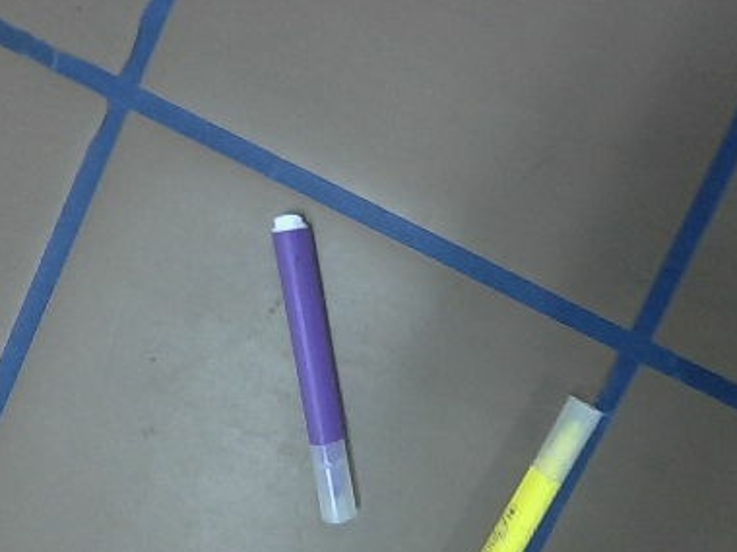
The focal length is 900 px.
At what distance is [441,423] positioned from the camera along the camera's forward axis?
0.390 metres

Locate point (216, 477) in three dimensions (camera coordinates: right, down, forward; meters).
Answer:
(-0.068, 0.090, 0.400)

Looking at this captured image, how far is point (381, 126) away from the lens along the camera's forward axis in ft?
1.265

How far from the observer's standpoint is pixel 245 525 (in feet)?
1.313

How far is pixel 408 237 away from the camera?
0.387 m

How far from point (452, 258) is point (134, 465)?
16.9cm

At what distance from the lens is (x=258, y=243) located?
393mm

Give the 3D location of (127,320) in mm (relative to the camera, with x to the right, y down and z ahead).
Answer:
(-106, 20, 399)

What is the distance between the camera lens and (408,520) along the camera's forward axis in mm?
394

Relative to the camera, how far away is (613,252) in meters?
0.381

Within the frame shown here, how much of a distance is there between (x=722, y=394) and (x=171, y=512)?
0.249 m

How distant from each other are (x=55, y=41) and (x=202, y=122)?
0.070m

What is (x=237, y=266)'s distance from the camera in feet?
1.292

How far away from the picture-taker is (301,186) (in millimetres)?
389

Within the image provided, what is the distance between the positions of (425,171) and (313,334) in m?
0.084

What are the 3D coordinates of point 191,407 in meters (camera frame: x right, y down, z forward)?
(-0.079, 0.059, 0.399)

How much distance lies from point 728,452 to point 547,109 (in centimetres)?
16.7

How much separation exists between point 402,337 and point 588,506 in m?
0.111
